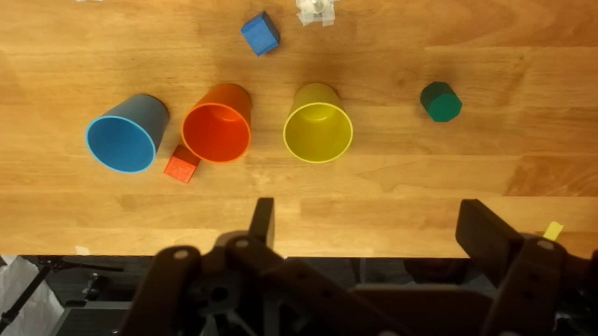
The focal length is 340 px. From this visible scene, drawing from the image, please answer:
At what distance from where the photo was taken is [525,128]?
0.47 metres

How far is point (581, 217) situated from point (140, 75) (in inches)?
27.43

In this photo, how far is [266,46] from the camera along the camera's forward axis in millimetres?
380

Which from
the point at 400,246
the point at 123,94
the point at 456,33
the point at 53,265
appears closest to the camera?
the point at 456,33

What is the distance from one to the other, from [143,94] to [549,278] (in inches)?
18.05

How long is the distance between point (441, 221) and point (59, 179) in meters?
0.61

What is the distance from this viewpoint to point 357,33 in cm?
39.8

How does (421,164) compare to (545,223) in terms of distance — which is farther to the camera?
(545,223)

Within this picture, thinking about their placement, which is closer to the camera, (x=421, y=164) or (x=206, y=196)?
(x=421, y=164)

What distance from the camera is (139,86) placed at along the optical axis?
0.44 metres

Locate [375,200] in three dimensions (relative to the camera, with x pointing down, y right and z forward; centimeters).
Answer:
(5.0, 12.1, 54.8)

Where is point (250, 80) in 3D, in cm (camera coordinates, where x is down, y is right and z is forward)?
(-11.4, -6.3, 43.4)

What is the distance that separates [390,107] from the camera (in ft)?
1.48

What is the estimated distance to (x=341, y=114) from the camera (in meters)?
0.41

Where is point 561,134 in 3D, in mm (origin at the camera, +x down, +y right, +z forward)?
(-48, 358, 471)

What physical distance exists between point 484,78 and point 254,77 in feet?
0.94

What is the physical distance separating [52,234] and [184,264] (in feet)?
2.14

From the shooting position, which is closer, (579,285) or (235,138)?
(579,285)

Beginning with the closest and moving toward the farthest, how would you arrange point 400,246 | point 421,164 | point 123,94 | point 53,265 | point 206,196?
point 123,94 → point 421,164 → point 206,196 → point 400,246 → point 53,265

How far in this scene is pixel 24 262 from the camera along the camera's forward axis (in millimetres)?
1742

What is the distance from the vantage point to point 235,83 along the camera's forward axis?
0.44 meters

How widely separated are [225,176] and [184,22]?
0.22 m

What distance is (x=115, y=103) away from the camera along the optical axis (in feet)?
1.49
